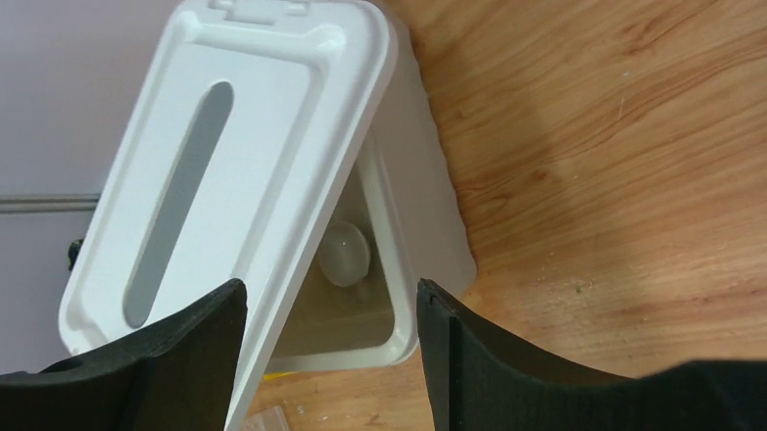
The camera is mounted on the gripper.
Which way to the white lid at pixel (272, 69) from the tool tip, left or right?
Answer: left
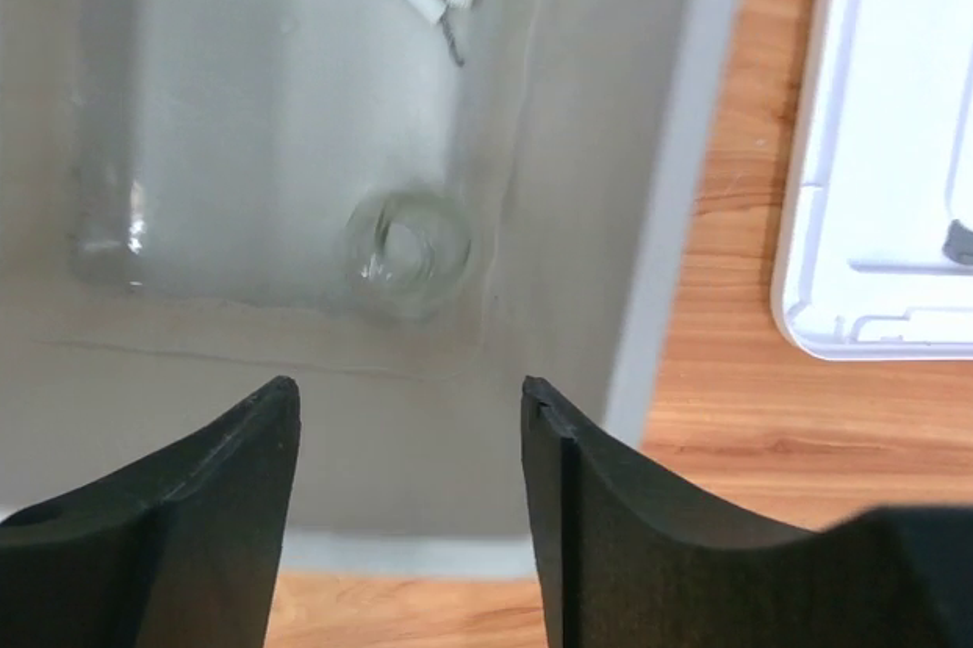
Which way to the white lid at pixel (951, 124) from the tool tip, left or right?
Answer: right
